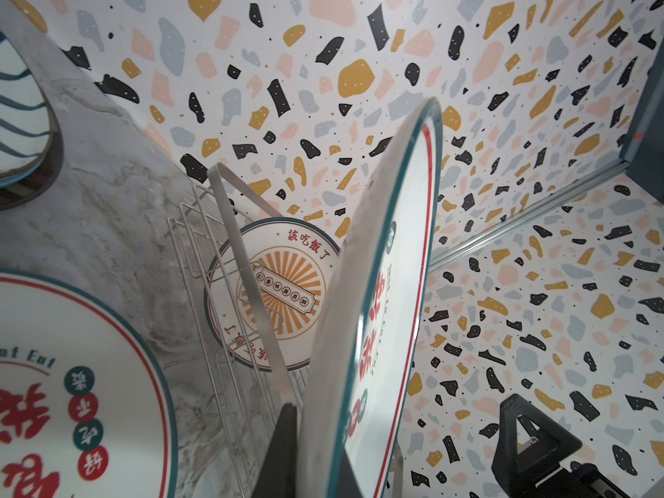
distance to the spot at pixel x=588, y=81 minus distance to the spot at pixel x=216, y=412 (centimeters): 41.6
the spot at pixel x=569, y=396 depth estimate (centimeters): 72.3
depth to the spot at pixel x=572, y=19 (centimeters): 58.0
measured distance the spot at pixel x=618, y=35 to the spot at pixel x=408, y=100 (centimeters): 44.3
